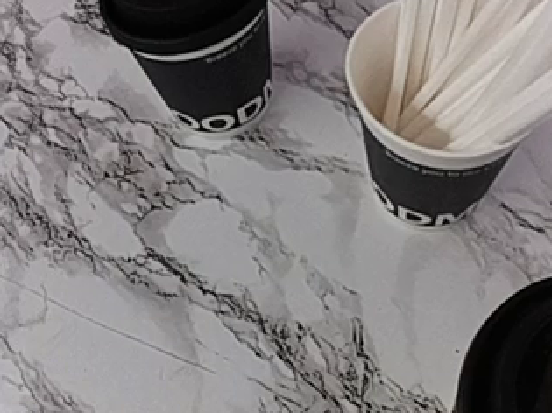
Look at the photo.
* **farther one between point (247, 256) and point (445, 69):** Point (247, 256).
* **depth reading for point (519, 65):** 19 centimetres.
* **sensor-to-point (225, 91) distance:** 32 centimetres.
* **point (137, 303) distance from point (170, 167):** 9 centimetres.
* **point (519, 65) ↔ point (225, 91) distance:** 17 centimetres.
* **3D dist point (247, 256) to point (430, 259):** 10 centimetres.
